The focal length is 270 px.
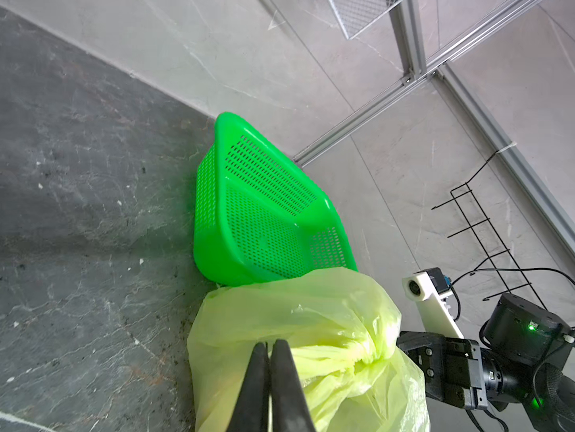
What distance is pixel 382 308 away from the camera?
23.3cm

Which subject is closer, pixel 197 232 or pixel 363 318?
pixel 363 318

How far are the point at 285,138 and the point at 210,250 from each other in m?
0.58

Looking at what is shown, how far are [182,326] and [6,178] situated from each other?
21.3 centimetres

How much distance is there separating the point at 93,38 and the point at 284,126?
48.2cm

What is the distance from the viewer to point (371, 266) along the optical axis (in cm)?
82.9

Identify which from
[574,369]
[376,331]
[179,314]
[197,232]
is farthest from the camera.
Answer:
[574,369]

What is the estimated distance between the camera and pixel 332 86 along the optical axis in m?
0.70

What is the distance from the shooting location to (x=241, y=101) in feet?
1.98

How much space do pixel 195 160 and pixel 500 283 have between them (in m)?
0.74

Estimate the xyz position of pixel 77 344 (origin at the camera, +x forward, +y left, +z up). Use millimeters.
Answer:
(213, 176, -101)

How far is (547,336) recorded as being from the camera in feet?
1.05

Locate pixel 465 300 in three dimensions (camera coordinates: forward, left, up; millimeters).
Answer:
(705, -445, -198)

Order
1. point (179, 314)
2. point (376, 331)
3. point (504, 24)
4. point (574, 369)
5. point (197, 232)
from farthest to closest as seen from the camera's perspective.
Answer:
point (504, 24), point (574, 369), point (197, 232), point (179, 314), point (376, 331)

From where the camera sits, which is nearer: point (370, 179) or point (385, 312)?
point (385, 312)

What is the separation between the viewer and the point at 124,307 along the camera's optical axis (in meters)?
0.26

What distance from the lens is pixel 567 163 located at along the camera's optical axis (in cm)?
62.7

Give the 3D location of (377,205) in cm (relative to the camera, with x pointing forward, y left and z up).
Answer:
(83.5, -27.1, 3.1)

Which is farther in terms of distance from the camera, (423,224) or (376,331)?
(423,224)

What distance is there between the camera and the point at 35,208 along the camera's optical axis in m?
0.23

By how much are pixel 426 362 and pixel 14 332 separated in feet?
1.30

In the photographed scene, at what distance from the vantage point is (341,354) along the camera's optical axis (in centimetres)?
20.1

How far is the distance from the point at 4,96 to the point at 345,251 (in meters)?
0.56
